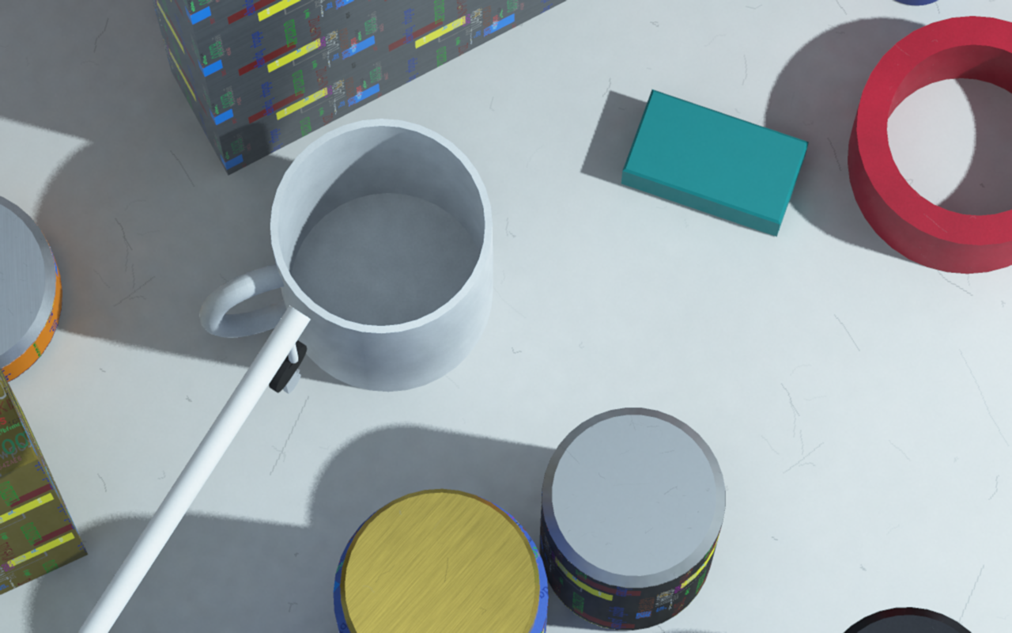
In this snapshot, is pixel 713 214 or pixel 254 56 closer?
pixel 254 56

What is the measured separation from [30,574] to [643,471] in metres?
0.28

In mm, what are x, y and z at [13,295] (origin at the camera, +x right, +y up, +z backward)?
(-210, 9, -1726)

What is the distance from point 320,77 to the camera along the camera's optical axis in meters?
1.71

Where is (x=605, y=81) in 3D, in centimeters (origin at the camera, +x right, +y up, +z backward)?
(4.4, 10.3, -178.6)

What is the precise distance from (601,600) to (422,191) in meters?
0.21

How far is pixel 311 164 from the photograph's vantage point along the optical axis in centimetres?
168.3

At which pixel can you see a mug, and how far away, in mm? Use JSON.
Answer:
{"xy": [375, 257], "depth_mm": 1762}

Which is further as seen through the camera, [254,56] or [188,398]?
[188,398]

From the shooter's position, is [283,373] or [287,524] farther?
[287,524]

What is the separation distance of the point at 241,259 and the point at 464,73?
0.13 metres

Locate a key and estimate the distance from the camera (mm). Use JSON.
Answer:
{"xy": [288, 372], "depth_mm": 1524}

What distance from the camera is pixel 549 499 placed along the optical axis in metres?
1.63

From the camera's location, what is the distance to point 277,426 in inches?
68.82

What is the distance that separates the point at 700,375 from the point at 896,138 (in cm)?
13.8

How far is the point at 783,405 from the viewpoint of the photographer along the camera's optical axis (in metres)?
1.75

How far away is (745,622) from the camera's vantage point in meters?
1.73

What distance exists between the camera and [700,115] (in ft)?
5.77

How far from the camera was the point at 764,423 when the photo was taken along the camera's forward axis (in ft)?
5.74
